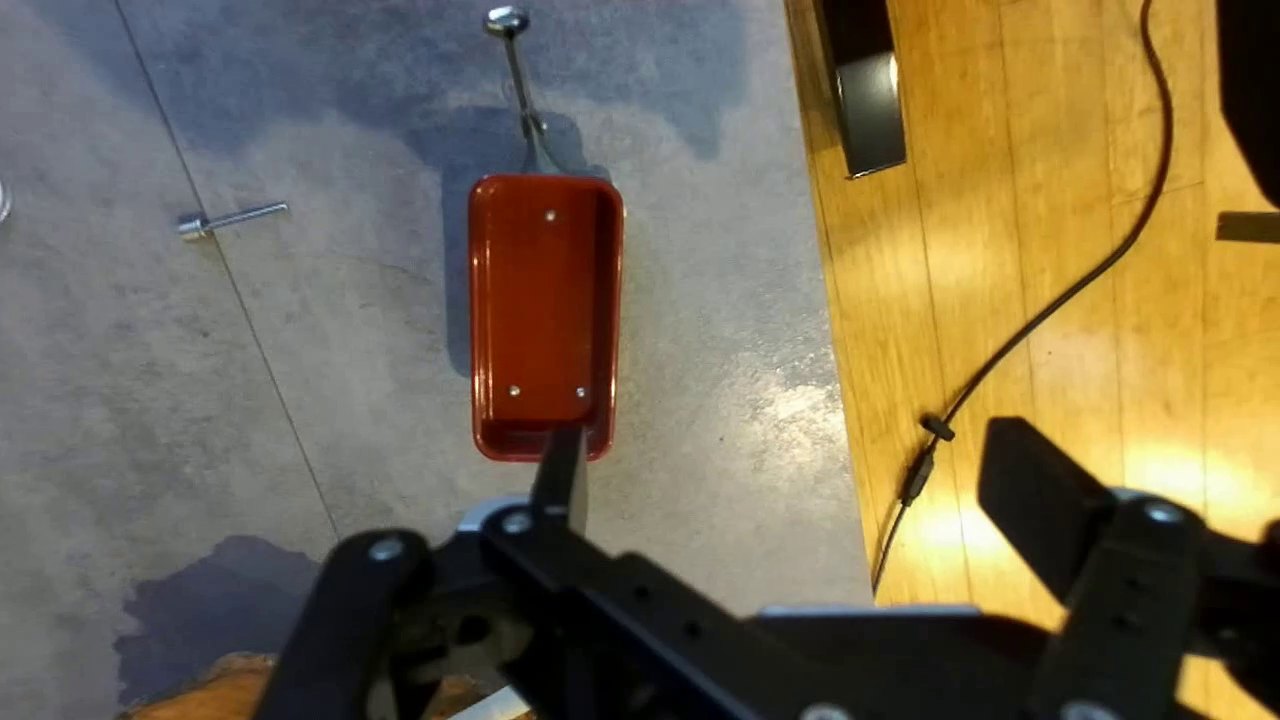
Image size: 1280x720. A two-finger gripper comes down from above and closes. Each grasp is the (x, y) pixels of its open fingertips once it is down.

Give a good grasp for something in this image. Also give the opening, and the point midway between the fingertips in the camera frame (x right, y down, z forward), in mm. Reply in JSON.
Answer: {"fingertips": [[452, 301], [647, 307]], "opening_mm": 73, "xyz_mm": [-36, -23, 277]}

